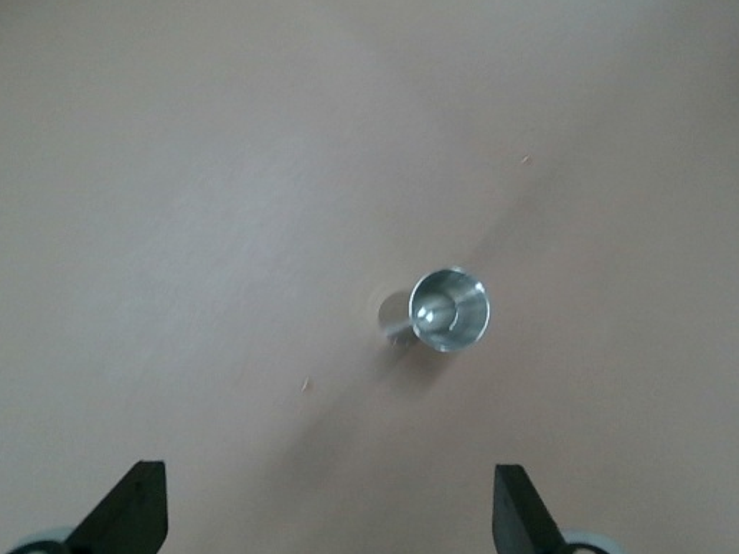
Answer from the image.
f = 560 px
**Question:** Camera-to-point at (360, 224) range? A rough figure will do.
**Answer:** About 17 in

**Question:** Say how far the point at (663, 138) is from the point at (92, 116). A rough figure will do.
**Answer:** About 19 in

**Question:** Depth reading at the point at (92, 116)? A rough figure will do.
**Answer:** About 16 in

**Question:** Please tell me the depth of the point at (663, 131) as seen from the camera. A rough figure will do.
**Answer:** About 19 in

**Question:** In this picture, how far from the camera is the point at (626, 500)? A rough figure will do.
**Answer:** About 17 in

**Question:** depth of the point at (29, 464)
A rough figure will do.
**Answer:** About 14 in

